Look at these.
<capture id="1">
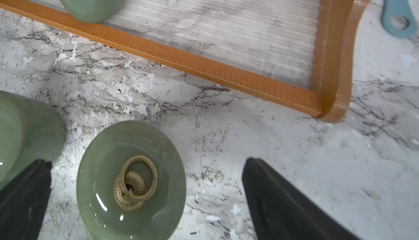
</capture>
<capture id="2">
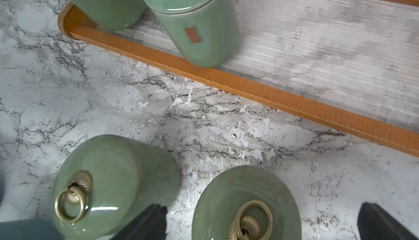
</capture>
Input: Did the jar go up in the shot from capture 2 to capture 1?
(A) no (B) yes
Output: B
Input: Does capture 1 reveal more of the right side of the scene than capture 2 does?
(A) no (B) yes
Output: B
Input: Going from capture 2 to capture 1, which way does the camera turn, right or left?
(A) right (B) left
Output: A
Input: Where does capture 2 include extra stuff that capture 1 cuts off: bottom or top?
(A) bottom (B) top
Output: B
